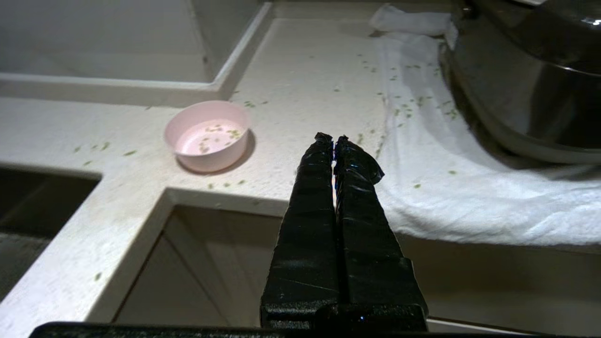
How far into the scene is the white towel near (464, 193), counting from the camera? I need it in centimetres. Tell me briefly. Relative to the camera, the white towel near (464, 193) sits at a depth of 38.3 cm.
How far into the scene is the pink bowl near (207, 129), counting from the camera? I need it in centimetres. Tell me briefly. Relative to the camera, the pink bowl near (207, 129) sits at a depth of 47.4 cm.
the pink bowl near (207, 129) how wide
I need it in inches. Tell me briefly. The pink bowl near (207, 129) has a width of 4.6 in.
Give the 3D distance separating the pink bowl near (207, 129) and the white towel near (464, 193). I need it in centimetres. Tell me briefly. The distance from the pink bowl near (207, 129) to the white towel near (464, 193) is 37.0 cm.
